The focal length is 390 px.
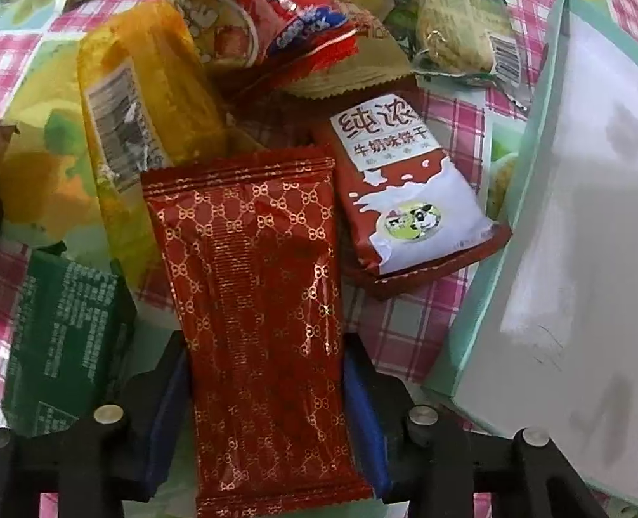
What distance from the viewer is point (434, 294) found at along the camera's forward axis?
0.477 ft

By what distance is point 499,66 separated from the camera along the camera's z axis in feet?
0.480

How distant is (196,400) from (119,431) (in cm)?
4.0

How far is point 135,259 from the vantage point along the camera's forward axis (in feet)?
0.418

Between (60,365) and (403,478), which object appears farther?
(60,365)

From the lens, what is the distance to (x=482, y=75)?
0.149 m

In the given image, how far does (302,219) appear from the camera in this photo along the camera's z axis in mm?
112

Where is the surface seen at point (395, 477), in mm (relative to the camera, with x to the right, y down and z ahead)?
(16, 42, 67)

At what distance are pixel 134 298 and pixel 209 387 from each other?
5.2 centimetres

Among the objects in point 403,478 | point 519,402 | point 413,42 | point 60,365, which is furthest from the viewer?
point 413,42

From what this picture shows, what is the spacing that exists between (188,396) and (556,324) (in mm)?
144

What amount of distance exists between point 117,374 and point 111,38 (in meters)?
0.125

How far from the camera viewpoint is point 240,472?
0.108m

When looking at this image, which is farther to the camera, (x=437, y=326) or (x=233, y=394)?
(x=437, y=326)

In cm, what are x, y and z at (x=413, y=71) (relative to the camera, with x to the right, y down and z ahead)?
(4.2, -7.8, 15.0)

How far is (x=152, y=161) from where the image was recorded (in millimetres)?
114

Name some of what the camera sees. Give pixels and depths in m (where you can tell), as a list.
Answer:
- orange transparent packet [152, 108]
- long red packet [260, 317]: 0.110 m
- green packet [63, 330]: 0.108 m
- white flat box [634, 273]

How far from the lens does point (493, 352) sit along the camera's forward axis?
5.45 inches
